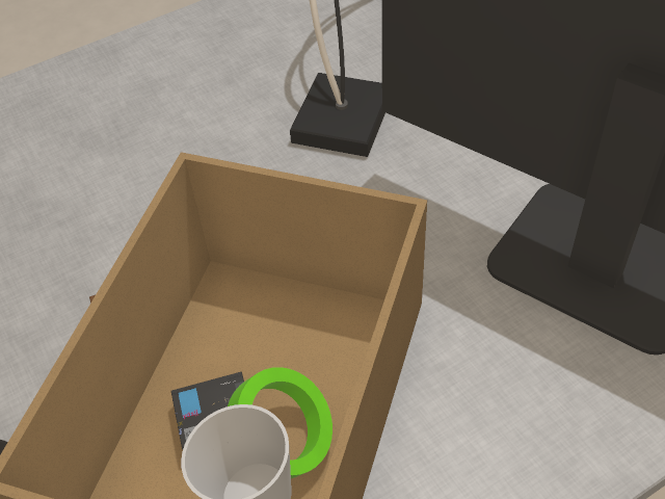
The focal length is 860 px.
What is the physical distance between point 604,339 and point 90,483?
0.545 meters

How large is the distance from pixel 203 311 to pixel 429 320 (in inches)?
9.93

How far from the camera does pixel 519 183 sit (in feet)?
3.509

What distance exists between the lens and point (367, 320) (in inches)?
37.26

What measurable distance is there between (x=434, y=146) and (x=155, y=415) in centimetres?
49.6

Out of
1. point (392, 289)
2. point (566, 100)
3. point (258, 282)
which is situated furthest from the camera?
point (258, 282)

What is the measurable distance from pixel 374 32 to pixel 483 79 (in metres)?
0.418

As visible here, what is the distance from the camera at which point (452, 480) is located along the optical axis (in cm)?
82.7

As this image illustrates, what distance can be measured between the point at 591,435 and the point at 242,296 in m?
0.400

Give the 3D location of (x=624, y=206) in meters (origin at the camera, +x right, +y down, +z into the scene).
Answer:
(0.292, -0.043, 0.859)

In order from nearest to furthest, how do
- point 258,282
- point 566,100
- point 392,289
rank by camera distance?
point 392,289 → point 566,100 → point 258,282

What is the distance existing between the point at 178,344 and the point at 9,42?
2.109m

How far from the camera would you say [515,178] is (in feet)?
3.528

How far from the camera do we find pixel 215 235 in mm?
968

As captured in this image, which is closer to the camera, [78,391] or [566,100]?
[78,391]

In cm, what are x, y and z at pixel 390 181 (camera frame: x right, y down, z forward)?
(7.2, -8.5, 108.2)

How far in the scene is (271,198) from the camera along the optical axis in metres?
0.887

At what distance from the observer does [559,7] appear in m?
0.782

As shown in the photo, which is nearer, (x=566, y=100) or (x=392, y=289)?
(x=392, y=289)

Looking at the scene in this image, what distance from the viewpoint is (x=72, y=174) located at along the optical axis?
1.118m

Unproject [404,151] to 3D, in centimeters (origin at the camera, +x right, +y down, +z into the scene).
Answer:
(9.3, -12.7, 111.5)

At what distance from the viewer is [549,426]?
2.816 ft
